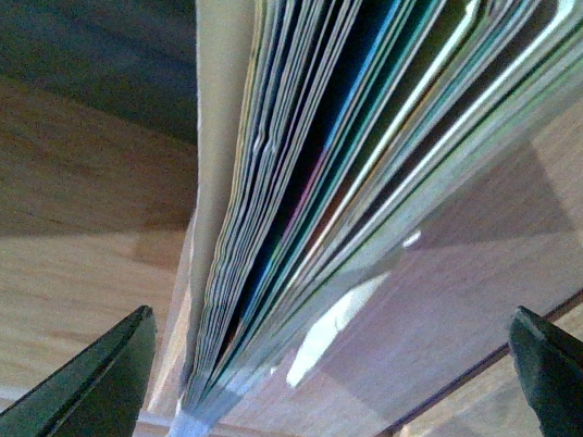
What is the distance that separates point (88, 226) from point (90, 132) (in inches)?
5.20

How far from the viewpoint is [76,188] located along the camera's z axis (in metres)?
0.363

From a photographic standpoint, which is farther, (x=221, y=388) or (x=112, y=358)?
(x=221, y=388)

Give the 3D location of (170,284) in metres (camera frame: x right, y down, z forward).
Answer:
(-0.094, 0.051, 0.335)

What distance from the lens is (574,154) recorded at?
143 millimetres

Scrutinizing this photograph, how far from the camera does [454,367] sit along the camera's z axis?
23.2 centimetres

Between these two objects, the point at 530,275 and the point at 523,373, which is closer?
the point at 523,373

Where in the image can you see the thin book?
[359, 155]

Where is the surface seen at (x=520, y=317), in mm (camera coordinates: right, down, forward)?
(52, 23, 97)

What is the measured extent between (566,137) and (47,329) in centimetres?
28.9

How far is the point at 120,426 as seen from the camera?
84 mm

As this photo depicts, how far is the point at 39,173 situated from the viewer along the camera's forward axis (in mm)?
357

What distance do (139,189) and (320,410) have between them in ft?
0.831

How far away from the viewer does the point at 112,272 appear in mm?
319

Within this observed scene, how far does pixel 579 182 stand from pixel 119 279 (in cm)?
28.8

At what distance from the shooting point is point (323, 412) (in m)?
0.263

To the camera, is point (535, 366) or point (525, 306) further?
point (525, 306)

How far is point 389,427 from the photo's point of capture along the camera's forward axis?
0.308m
